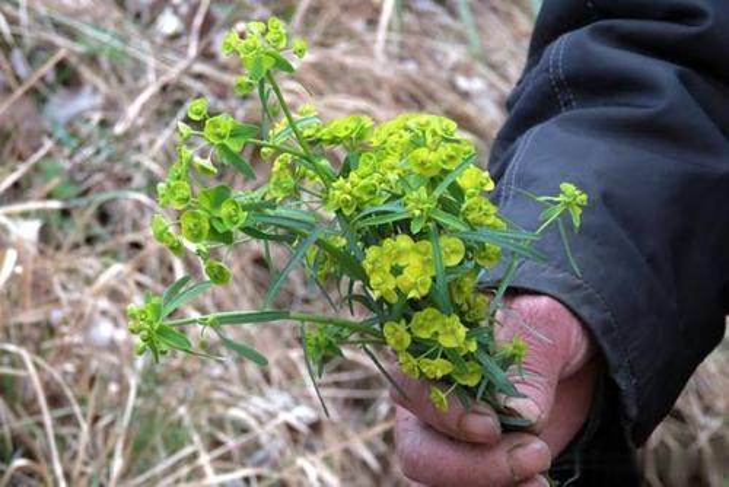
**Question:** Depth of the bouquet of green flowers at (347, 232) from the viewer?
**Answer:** 92.5 centimeters.

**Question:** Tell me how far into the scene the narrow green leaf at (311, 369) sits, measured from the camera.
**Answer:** Looks like 98.6 centimeters.

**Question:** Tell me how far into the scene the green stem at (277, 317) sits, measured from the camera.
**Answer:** 93.8 centimeters or so.

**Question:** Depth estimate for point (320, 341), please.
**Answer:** The camera is 96.3 centimeters from point (320, 341).

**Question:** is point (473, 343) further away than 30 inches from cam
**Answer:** Yes

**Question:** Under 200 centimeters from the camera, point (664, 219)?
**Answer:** Yes

